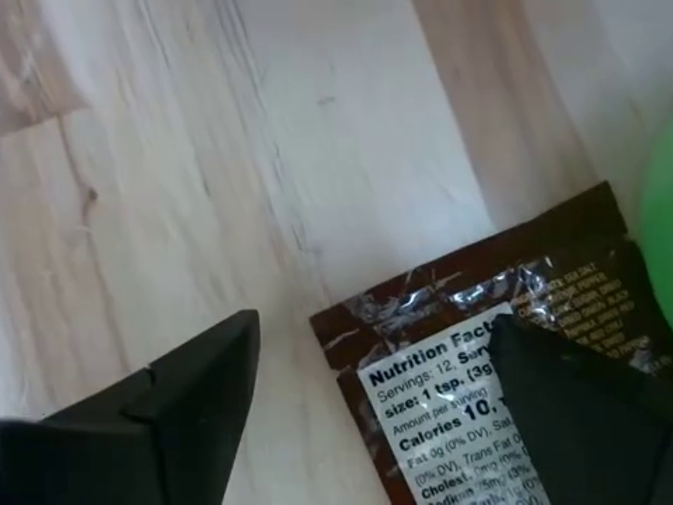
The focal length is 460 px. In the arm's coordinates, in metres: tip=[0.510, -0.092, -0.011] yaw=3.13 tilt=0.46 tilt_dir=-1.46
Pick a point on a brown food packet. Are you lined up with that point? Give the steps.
Brown food packet: pixel (443, 399)
Where the gripper would land: (380, 332)
Offset right in the image ~ 0.013 m
Offset up in the image ~ -0.014 m
Image right, in the arm's axes = (cos(yaw), sin(yaw)) = (cos(3.13), sin(3.13)) = (-1.000, 0.012)
Image up, in the arm's axes = (-sin(yaw), cos(yaw)) = (-0.012, -1.000)
Move = offset right * image right + offset up * image up = 0.013 * (-1.000, 0.012) + (-0.014) * (-0.012, -1.000) = (-0.013, 0.014) m
New position = tip + move = (0.510, -0.092) + (-0.013, 0.014) = (0.497, -0.078) m
Distance to move = sqrt((-0.013)**2 + 0.014**2) = 0.019 m
Lined up (within 0.02 m)? 0.019 < 0.02, so yes
